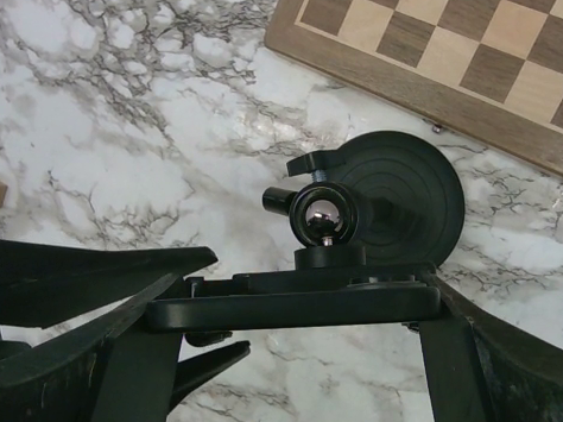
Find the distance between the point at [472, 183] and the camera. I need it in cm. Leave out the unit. 32
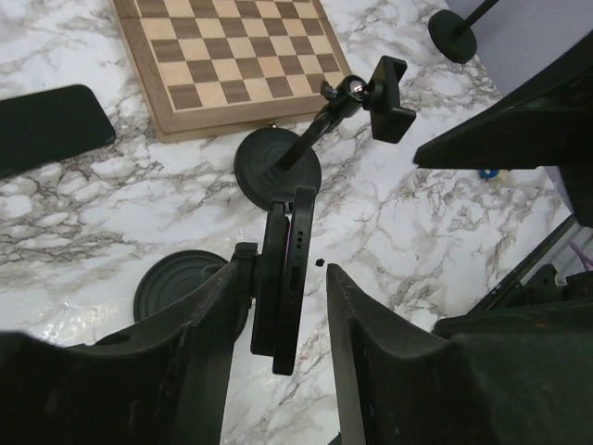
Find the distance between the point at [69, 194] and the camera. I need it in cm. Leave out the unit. 35
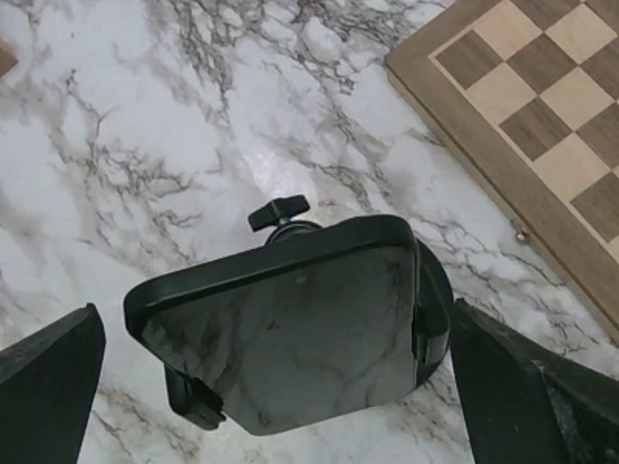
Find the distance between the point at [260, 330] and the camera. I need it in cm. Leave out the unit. 15
